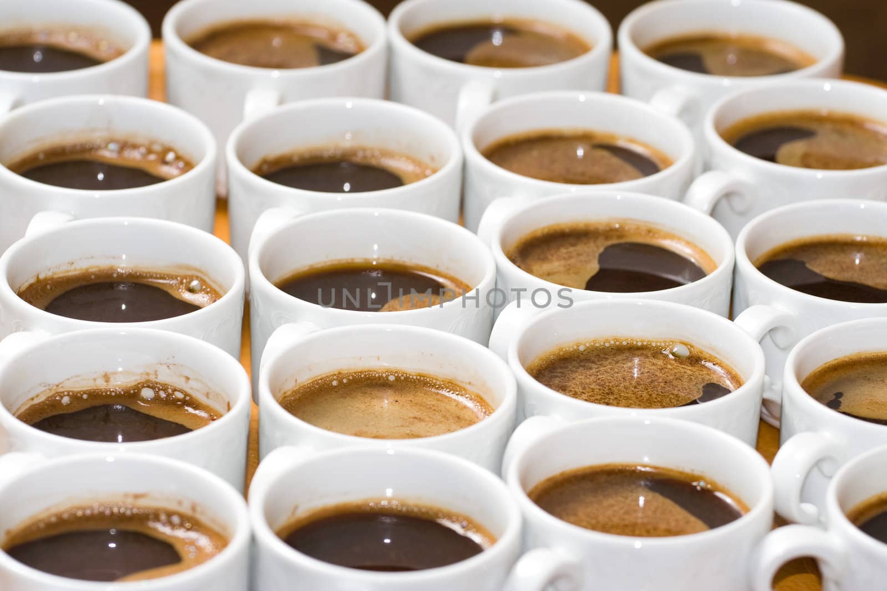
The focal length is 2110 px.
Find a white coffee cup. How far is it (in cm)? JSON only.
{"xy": [631, 323], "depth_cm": 65.1}
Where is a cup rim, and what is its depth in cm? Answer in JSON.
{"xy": [377, 576], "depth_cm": 52.3}
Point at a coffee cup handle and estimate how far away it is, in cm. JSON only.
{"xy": [799, 471], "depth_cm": 58.3}
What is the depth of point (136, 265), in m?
0.686
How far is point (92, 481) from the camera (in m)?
0.562
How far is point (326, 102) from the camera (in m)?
0.774
